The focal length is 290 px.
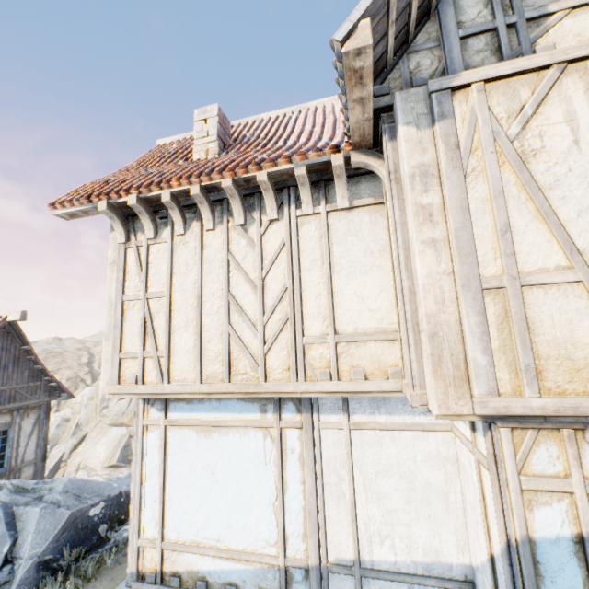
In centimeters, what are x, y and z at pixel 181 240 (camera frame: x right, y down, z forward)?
(-178, -85, 466)

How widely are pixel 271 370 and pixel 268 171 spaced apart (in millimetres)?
2698

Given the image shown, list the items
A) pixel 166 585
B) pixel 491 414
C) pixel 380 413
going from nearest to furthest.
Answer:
pixel 491 414, pixel 380 413, pixel 166 585

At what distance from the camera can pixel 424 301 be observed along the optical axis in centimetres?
254

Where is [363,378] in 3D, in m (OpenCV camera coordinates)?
(0.84, 1.03, 3.62)

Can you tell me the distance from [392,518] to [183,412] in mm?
3405

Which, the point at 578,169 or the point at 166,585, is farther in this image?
the point at 166,585

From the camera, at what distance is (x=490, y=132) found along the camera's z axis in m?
2.58

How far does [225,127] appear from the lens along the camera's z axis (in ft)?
19.4

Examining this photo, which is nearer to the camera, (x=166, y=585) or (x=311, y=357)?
(x=311, y=357)

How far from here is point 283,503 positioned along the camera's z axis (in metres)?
4.22

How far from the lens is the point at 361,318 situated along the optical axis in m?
3.78

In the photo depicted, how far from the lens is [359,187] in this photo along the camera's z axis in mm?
4059

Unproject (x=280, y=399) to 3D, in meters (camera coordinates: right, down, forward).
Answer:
(-0.22, 1.60, 4.47)

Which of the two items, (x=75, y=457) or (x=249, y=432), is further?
(x=75, y=457)

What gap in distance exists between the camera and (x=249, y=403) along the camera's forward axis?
15.0 feet

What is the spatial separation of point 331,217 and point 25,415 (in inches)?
496

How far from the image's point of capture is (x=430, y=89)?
276cm

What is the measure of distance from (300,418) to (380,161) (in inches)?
144

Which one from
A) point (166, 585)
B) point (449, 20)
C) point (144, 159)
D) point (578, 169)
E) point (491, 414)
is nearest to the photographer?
point (491, 414)

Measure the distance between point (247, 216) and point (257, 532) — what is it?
182 inches

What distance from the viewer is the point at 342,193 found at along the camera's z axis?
3969 mm

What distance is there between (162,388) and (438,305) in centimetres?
384
